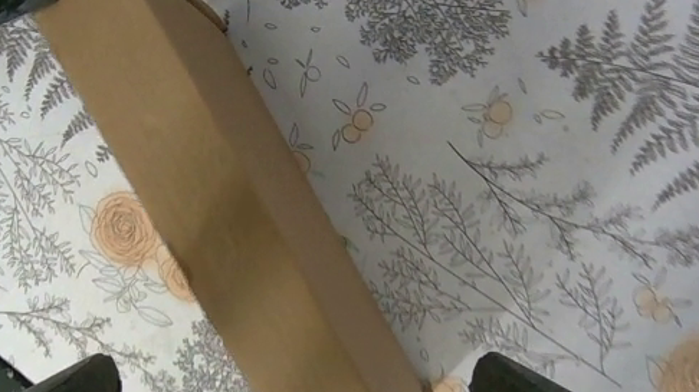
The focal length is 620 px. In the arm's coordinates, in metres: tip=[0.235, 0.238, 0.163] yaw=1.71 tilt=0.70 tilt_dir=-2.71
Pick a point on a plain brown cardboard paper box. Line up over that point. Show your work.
Plain brown cardboard paper box: at (141, 48)
Going straight down, the gripper lands at: (318, 333)
Error right in the image ~ -0.049 m
Error up in the image ~ 0.078 m
Image right, in the arm's axes = (cos(yaw), sin(yaw)) = (cos(1.71), sin(1.71)) = (-0.139, 0.990)
Image up, in the arm's axes = (-sin(yaw), cos(yaw)) = (-0.990, -0.139)
Move = error right * image right + error up * image up = -0.049 * (-0.139, 0.990) + 0.078 * (-0.990, -0.139) = (-0.070, -0.059) m
Goal = tip + move = (0.235, 0.238) + (-0.070, -0.059) = (0.165, 0.179) m
Distance to move = sqrt((-0.070)**2 + (-0.059)**2) = 0.092 m
Lined up to begin with (within 0.02 m)? 0.092 >= 0.02, so no
